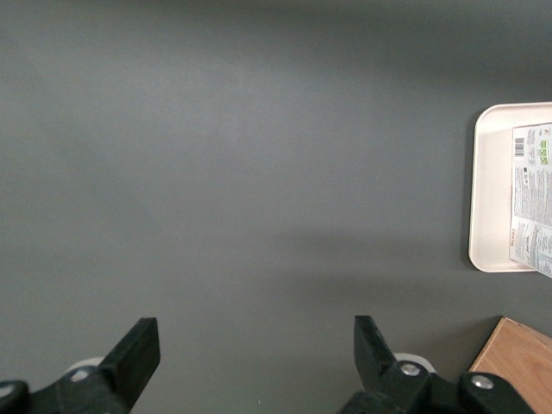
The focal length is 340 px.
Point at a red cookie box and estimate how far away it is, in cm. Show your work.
Location: (535, 194)
Edges: (530, 126), (530, 267)
Size in the image = 267 − 126 = 141 px
True size ≈ 21.4 cm
Depth = focal length × true size ÷ size in the image = 340 × 21.4 ÷ 141 = 51.6 cm
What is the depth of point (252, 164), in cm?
54.6
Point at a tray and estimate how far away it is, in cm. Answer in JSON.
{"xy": [492, 189], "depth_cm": 53.3}
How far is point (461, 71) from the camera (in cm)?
50.8
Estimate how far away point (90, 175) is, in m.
0.56
